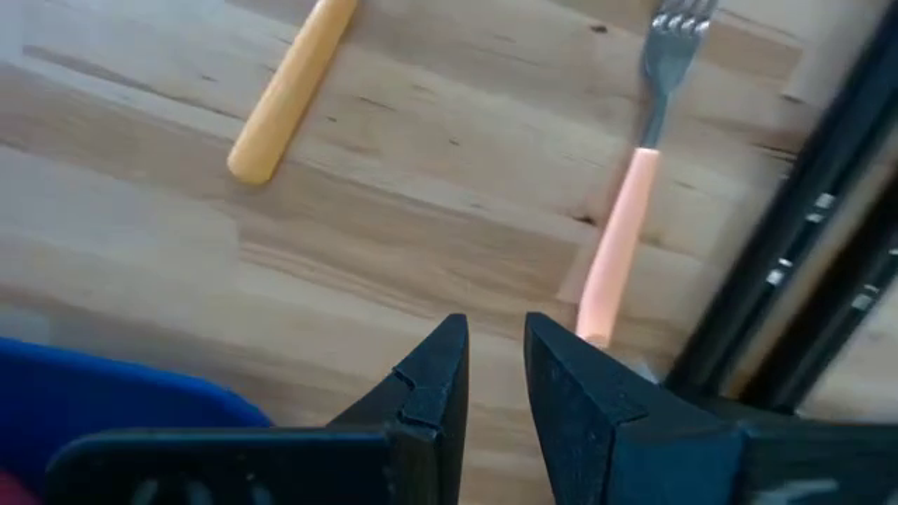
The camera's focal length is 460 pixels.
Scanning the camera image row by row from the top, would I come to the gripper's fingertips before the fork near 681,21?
No.
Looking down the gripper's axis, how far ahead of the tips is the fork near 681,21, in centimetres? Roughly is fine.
Looking down the gripper's axis, the fingertips are behind the fork near 681,21 by 13 cm.
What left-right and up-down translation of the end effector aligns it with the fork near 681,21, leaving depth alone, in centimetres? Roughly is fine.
In the wrist camera view, aligning the jaws with the fork near 681,21 takes a move of 9 cm to the right and 8 cm up.
